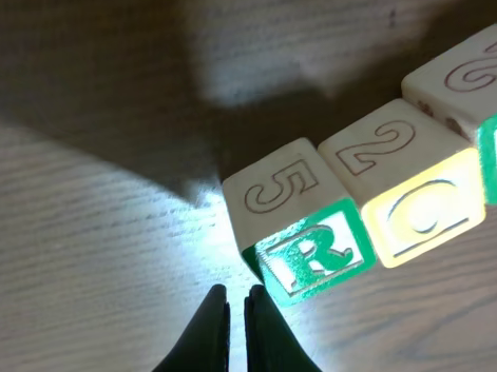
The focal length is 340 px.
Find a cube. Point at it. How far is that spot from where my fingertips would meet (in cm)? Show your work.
Where the fingertips would meet: pixel (230, 304), depth ~ 9.5 cm
Cube: pixel (402, 161), depth ~ 8.3 cm
Forward = object depth - fingertip depth = 8.3 - 9.5 = -1.2 cm
Right of the fingertips ~ 4.2 cm
Down from the fingertips ~ -3.9 cm
Total distance = sqrt(forward**2 + right**2 + down**2) = sqrt((-1.2)**2 + 4.2**2 + (-3.9)**2) = 5.9 cm
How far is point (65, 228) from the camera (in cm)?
10.5
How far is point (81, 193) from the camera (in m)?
0.099
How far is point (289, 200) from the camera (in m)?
0.085
